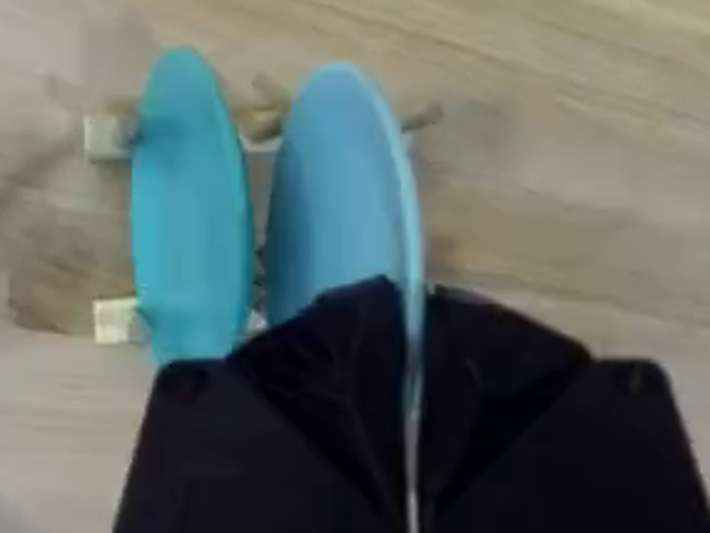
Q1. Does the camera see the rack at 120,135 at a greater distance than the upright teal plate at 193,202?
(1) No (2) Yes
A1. 2

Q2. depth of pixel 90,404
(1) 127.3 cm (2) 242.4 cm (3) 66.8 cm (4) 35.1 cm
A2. 4

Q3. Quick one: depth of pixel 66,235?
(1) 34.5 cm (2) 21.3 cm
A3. 1

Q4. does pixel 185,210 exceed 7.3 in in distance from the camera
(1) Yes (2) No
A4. 1

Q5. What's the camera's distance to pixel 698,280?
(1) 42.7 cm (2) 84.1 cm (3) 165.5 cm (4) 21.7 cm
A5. 1

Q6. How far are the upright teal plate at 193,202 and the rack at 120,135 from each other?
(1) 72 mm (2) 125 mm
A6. 1

